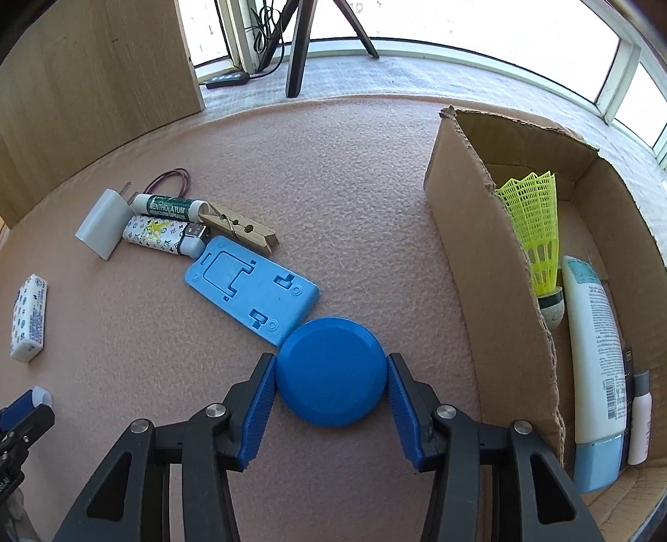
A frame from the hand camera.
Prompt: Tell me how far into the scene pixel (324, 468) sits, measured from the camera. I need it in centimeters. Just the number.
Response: 10.0

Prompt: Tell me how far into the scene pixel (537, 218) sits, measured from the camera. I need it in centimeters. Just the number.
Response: 9.9

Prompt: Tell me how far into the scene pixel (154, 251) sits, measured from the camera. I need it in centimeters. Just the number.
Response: 16.1

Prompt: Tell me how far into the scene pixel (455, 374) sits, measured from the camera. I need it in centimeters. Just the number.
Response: 11.8

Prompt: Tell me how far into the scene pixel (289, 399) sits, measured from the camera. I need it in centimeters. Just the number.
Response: 10.6

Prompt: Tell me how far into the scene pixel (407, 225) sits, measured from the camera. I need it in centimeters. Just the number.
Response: 16.0

